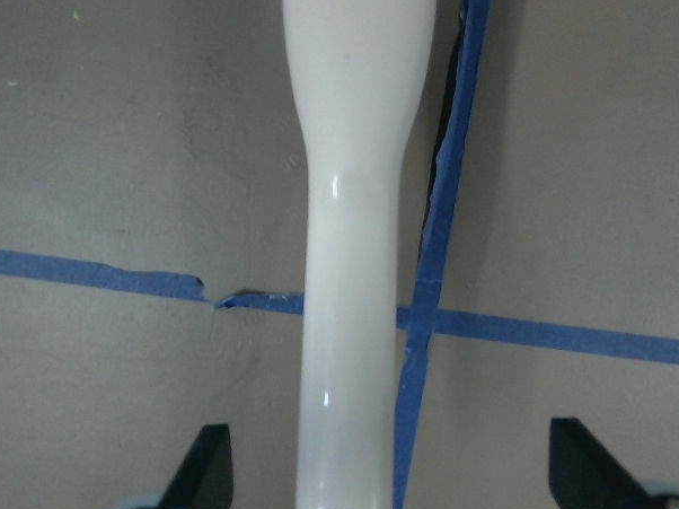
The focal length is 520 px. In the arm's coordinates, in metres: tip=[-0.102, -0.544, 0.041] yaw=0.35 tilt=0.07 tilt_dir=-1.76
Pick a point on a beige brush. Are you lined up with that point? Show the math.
Beige brush: pixel (358, 198)
Where the gripper would land: (386, 432)
Offset right in the picture: about -0.006 m
Offset up in the picture: about 0.075 m
Picture right, in the arm's axes = (cos(yaw), sin(yaw)) = (cos(0.35), sin(0.35)) = (0.939, 0.343)
Picture up, in the arm's axes = (-sin(yaw), cos(yaw)) = (-0.343, 0.939)
Move = offset right * picture right + offset up * picture up = -0.006 * (0.939, 0.343) + 0.075 * (-0.343, 0.939) = (-0.031, 0.068) m
New position = tip + move = (-0.102, -0.544) + (-0.031, 0.068) = (-0.133, -0.476) m
Length of the move = sqrt((-0.031)^2 + 0.068^2) = 0.075 m
Lined up (within 0.02 m)? 0.075 >= 0.02, so no
